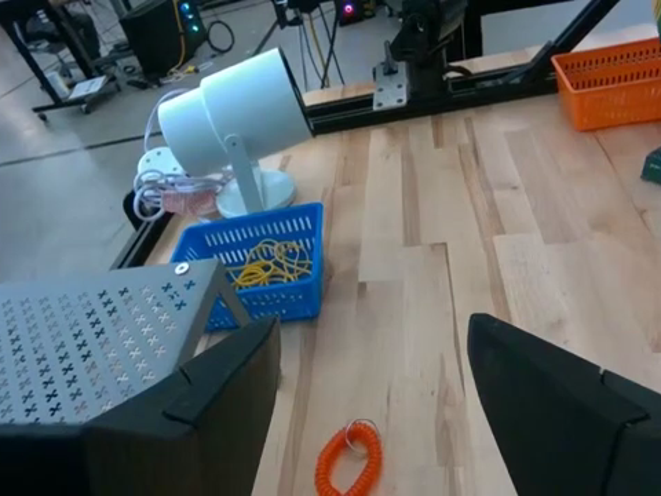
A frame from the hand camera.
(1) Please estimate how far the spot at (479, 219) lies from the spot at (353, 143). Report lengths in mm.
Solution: It comes to 253 millimeters.
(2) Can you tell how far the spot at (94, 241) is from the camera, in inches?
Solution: Roughly 93.0 inches from the viewpoint.
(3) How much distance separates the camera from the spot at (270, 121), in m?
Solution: 0.471 meters from the camera.
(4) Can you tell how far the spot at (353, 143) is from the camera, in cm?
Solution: Depth: 64.4 centimeters.
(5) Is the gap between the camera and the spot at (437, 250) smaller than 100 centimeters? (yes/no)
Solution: Yes
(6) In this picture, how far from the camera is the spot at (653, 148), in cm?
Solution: 47.2 centimeters from the camera.
